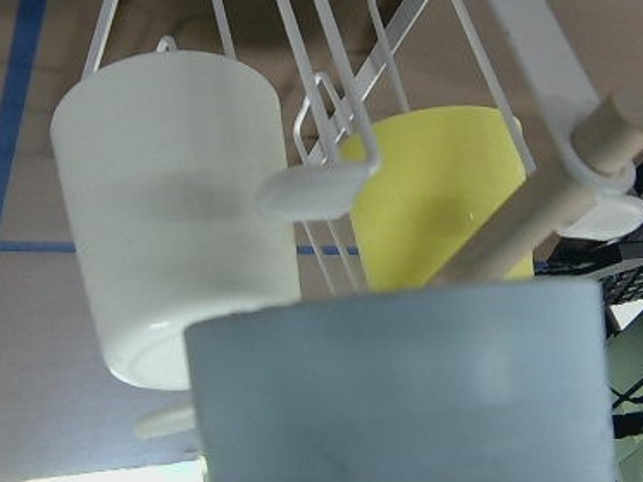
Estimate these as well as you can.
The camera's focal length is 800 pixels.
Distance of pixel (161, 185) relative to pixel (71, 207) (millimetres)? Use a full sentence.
Going straight from pixel (71, 207) to pixel (161, 185) covers 38 millimetres.
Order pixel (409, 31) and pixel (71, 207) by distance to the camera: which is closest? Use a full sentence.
Between pixel (71, 207) and pixel (409, 31), the nearer to the camera turns out to be pixel (71, 207).
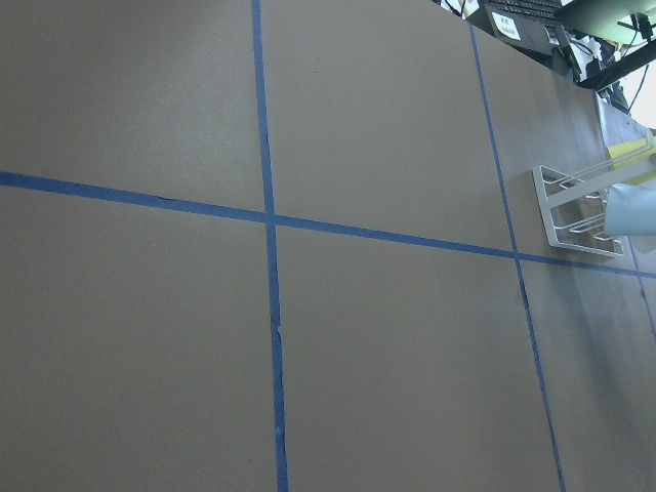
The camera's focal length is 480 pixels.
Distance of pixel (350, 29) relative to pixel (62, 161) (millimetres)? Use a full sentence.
Going straight from pixel (62, 161) to pixel (350, 29) covers 390 millimetres.
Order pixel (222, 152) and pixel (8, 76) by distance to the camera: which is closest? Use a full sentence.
Between pixel (8, 76) and pixel (222, 152), the nearer to the camera turns out to be pixel (8, 76).
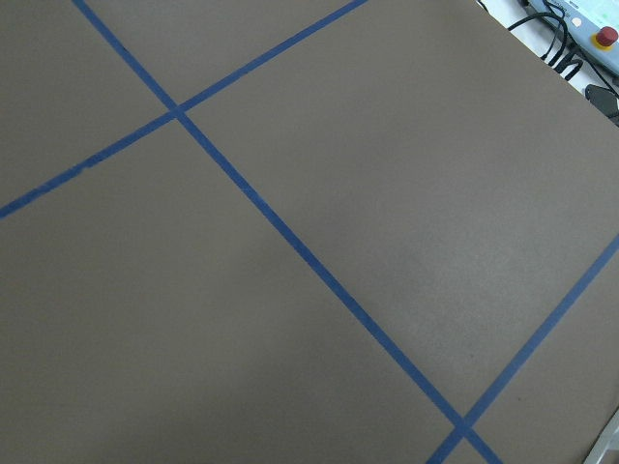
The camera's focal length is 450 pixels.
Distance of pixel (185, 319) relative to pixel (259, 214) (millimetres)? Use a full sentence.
Going straight from pixel (259, 214) to pixel (185, 319) covers 116 millimetres.
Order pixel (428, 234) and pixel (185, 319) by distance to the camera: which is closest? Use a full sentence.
Between pixel (185, 319) and pixel (428, 234), the nearer to the camera turns out to be pixel (185, 319).
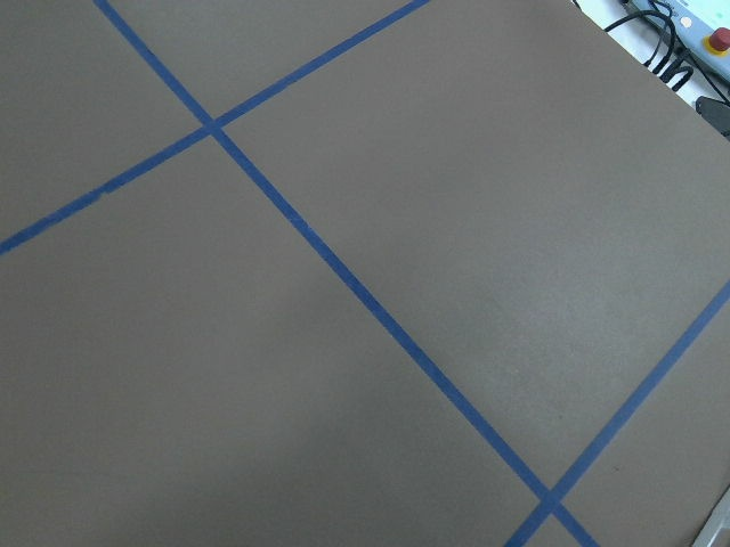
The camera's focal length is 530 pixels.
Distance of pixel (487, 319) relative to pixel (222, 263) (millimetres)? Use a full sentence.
Going straight from pixel (222, 263) to pixel (487, 319) covers 211 millimetres.
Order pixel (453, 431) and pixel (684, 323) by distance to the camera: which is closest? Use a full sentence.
Between pixel (684, 323) and pixel (453, 431), the nearer to the camera turns out to be pixel (453, 431).
